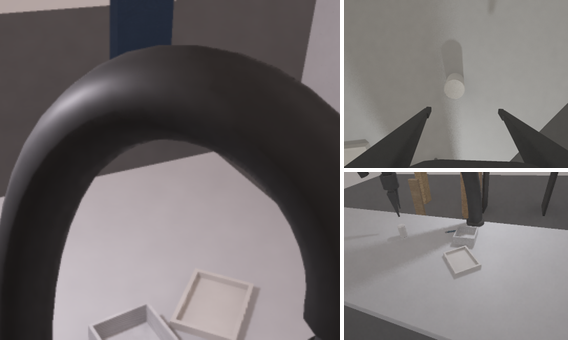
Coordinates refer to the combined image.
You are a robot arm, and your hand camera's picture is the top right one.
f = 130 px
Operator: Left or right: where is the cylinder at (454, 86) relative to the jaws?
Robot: Left.
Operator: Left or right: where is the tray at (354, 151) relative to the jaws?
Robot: Left.
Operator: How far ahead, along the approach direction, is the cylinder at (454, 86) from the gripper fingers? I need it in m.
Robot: Approximately 0.056 m.
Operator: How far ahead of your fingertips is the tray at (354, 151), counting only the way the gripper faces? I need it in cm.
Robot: Approximately 10.9 cm.
